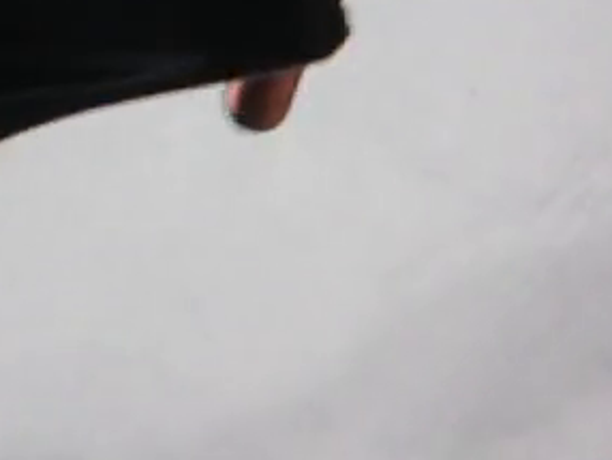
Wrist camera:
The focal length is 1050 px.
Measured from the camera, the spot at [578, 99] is 46 cm away.
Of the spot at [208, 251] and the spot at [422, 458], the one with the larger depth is the spot at [208, 251].
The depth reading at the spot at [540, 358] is 40 cm.
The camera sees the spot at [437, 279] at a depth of 45 cm.
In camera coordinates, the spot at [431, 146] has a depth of 49 cm.
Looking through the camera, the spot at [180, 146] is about 58 cm away.
